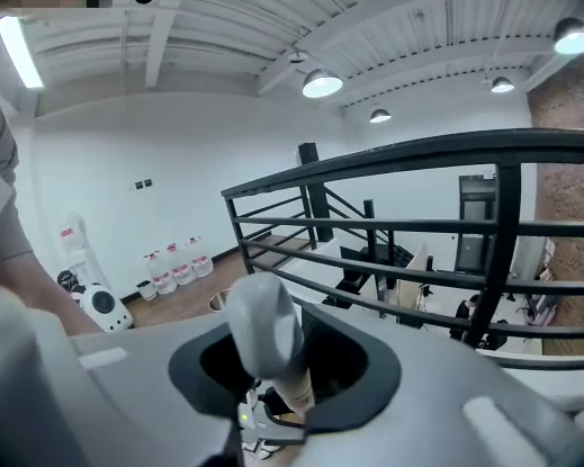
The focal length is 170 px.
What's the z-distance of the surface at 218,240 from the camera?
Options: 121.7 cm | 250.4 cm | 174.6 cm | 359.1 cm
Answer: 250.4 cm
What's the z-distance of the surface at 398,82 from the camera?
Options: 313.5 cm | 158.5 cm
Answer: 313.5 cm
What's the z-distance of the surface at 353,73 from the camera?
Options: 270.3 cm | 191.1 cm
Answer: 270.3 cm
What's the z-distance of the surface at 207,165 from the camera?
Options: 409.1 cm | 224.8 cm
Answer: 224.8 cm
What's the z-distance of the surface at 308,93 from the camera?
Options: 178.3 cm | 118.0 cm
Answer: 178.3 cm
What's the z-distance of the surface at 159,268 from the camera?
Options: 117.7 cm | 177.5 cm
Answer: 177.5 cm
